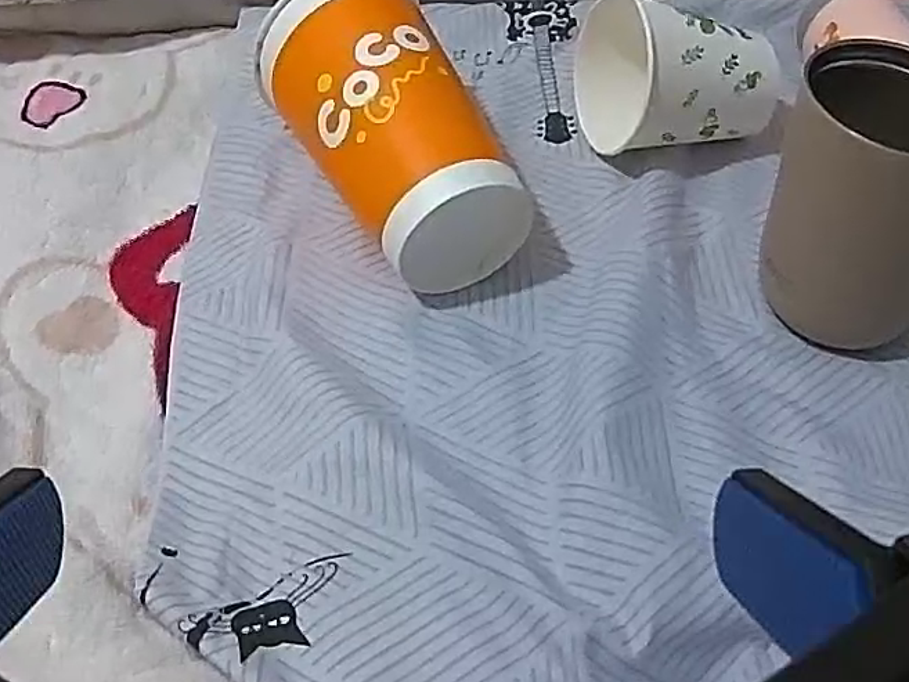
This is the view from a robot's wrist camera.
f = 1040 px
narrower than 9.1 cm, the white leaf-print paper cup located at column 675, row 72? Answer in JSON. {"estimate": true}
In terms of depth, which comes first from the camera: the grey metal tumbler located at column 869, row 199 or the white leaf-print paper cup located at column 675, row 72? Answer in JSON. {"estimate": "grey metal tumbler"}
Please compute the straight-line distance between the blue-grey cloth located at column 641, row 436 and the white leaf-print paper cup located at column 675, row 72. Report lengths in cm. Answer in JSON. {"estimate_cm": 16}
